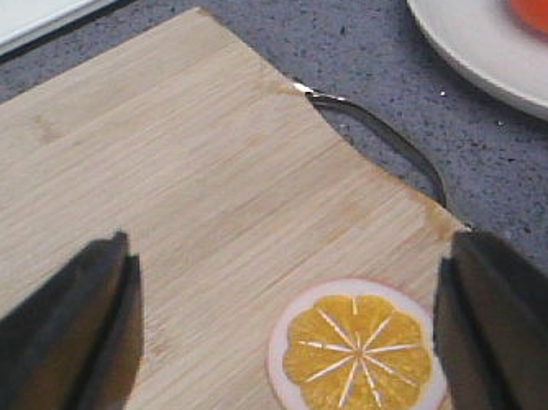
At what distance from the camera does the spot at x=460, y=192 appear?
Relative to the camera, the spot at x=460, y=192 sits at a depth of 0.333 meters.
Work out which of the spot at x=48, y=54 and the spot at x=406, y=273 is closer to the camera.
Out of the spot at x=48, y=54 and the spot at x=406, y=273, closest to the camera is the spot at x=406, y=273.
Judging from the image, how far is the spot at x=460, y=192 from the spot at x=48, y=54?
The straight-line distance between the spot at x=460, y=192 and the spot at x=48, y=54 is 0.211 meters.
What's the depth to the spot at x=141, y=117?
Seen from the camera, the spot at x=141, y=117 lies at a depth of 0.345 meters.
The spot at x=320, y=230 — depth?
The spot at x=320, y=230 lies at roughly 0.304 meters from the camera.
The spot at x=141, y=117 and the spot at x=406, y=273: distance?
From the spot at x=141, y=117 to the spot at x=406, y=273 it is 0.132 meters.
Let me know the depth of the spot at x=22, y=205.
Measured from the camera, the spot at x=22, y=205 is 0.320 meters away.
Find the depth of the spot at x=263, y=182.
The spot at x=263, y=182 has a depth from the camera of 0.320 meters.
